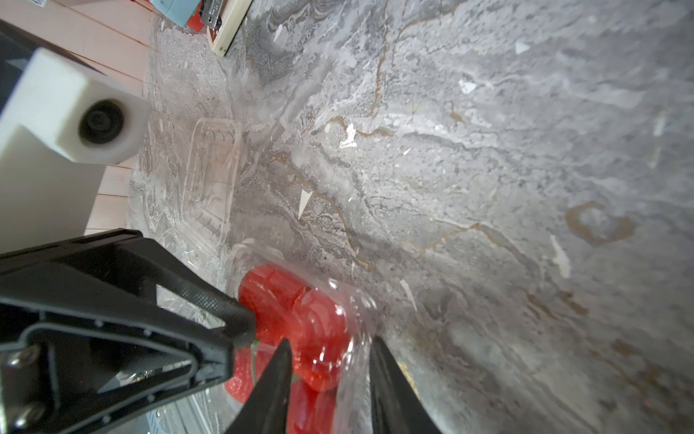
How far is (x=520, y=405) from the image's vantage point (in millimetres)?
84

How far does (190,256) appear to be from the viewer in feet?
0.925

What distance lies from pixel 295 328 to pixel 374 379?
0.041 metres

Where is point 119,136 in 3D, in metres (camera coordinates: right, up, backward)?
(-0.094, 0.032, -0.107)

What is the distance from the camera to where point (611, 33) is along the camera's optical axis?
7.5 centimetres

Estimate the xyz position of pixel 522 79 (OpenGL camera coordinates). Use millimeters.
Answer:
(70, 46, -89)

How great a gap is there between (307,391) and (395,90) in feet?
0.460

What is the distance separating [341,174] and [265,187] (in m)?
0.077

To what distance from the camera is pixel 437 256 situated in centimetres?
10.5

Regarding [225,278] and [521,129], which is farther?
[225,278]

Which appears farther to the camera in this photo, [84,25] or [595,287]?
[84,25]

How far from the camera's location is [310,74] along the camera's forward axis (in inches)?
6.52

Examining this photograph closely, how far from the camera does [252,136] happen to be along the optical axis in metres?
0.209

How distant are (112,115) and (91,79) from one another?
0.016 meters

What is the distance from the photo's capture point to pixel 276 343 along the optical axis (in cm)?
11.8

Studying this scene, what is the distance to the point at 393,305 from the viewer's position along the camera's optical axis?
117 mm

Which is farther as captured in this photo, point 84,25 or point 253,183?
point 84,25

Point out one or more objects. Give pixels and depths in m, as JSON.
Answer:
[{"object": "empty container", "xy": [211, 176], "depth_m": 0.257}]
